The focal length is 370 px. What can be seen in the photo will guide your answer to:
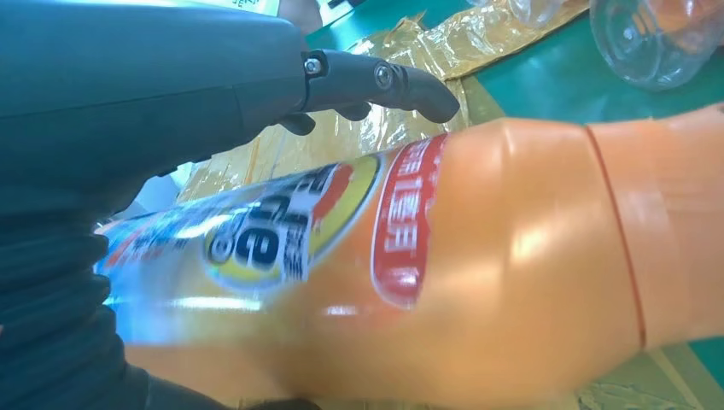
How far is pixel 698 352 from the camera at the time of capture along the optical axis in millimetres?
100

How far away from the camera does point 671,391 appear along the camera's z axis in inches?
3.84

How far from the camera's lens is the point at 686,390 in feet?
0.316
